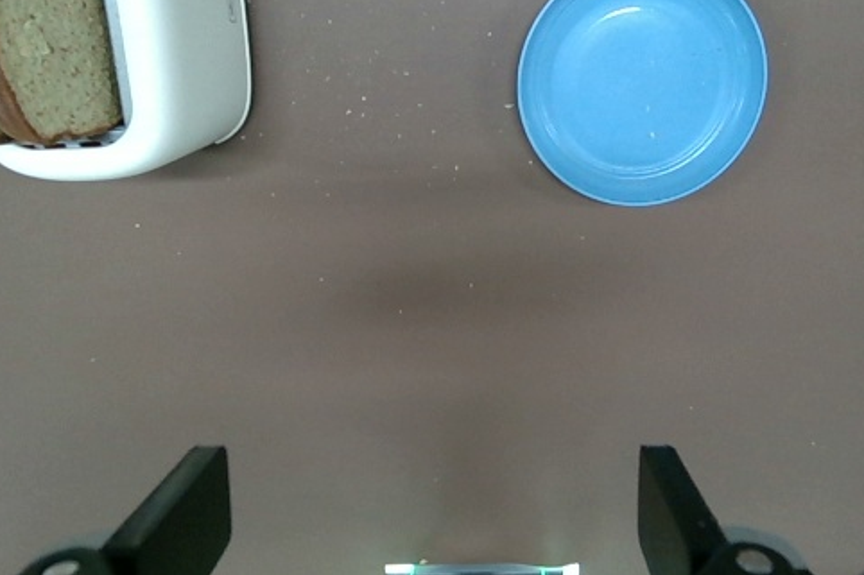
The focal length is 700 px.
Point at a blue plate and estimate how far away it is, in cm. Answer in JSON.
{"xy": [642, 81], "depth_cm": 56.6}
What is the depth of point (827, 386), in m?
0.646
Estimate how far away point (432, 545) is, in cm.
69.2
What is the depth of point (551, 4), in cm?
53.4
